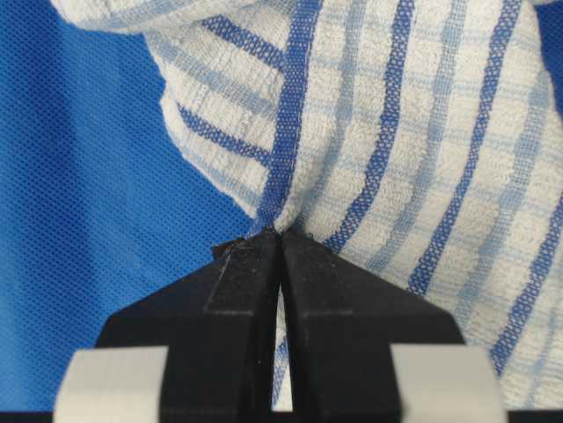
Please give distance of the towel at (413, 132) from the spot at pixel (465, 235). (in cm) 3 cm.
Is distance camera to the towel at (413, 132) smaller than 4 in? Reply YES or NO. NO.
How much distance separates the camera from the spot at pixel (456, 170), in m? 0.16 m.
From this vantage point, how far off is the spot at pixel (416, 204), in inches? 6 in.
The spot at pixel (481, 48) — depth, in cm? 16 cm.
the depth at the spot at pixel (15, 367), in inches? 7 in.
